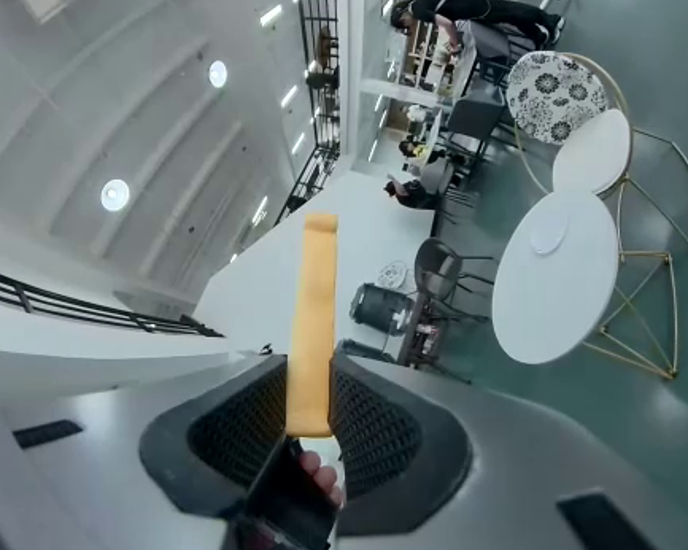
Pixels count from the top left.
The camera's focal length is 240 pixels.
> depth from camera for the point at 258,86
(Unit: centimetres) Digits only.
492.9
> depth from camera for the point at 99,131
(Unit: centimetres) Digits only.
237.4
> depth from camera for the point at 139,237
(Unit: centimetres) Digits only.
414.4
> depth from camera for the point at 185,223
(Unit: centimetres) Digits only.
527.1
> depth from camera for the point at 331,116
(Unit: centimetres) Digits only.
548.8
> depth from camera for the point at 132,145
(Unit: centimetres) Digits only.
316.4
